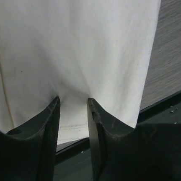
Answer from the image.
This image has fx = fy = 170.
Prompt: How far is the cloth seen at (69, 42) laterally from where the fingertips are?
Response: left 0.3cm

Prompt: After going 1cm forward, am I still short of the cloth seen at (69, 42)?
Options: Yes | No
Response: Yes

